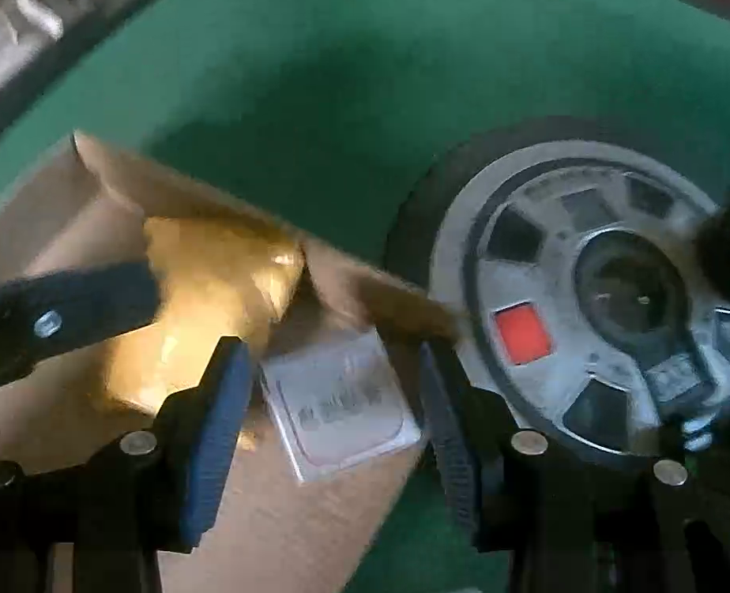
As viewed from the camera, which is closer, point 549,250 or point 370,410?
point 370,410

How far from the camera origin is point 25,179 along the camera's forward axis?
0.180 m

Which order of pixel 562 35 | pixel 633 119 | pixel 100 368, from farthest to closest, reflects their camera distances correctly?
pixel 562 35 > pixel 633 119 > pixel 100 368

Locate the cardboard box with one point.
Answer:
(215,541)

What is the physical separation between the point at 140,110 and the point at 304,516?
9.62 inches

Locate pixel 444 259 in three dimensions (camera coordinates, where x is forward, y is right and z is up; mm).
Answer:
(209, 35, 16)

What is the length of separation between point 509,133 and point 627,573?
23.3cm

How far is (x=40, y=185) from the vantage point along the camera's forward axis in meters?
0.187

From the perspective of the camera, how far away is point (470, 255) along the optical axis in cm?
20.9

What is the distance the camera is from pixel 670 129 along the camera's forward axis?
0.253 metres

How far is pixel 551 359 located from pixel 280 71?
0.226 meters

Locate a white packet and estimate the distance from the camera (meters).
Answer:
(341, 414), 0.155 meters

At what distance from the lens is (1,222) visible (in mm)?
175

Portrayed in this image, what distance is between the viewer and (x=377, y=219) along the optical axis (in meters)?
0.219

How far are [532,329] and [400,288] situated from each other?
0.065 m

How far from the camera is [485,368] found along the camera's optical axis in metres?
0.185

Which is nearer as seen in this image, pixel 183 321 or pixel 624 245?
pixel 183 321

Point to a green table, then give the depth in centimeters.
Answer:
(357, 28), 29.8 centimeters

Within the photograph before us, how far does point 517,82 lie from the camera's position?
0.885 feet

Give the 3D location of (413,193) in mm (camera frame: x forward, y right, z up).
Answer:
(227, 23, 49)

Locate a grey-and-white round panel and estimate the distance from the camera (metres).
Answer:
[618, 296], 0.198 metres
